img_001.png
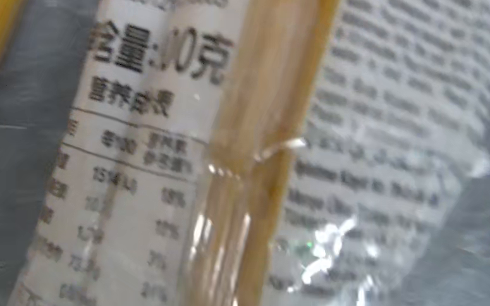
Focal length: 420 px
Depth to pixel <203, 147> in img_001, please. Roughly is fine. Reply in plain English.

Around 7 cm.

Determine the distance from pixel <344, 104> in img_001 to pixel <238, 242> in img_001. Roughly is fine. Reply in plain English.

I'd say 3 cm.

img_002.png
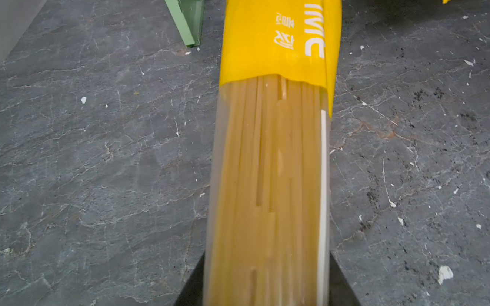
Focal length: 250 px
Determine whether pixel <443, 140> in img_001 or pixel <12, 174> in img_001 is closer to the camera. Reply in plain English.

It's pixel <443, 140> in img_001.

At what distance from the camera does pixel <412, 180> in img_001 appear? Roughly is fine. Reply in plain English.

Close to 8 cm.

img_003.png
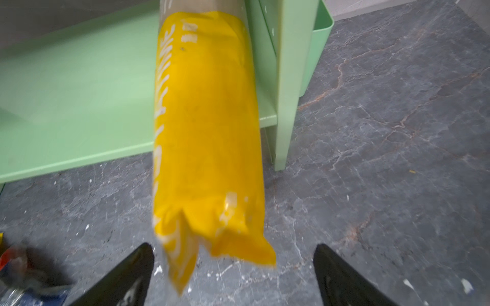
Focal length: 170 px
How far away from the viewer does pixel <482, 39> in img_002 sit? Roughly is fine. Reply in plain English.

The camera is 24 cm from pixel <482, 39> in img_002.

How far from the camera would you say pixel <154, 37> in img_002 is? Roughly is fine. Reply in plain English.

34 cm, roughly.

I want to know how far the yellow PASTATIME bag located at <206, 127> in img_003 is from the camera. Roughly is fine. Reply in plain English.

8 cm.

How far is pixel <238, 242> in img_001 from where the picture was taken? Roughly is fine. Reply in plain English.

Roughly 7 cm from the viewpoint.

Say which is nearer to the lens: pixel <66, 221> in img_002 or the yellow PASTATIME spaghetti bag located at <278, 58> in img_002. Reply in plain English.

the yellow PASTATIME spaghetti bag located at <278, 58> in img_002

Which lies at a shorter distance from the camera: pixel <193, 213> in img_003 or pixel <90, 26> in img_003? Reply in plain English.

Pixel <193, 213> in img_003 is in front.

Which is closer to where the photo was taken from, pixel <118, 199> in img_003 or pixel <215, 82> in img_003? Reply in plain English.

That would be pixel <215, 82> in img_003.

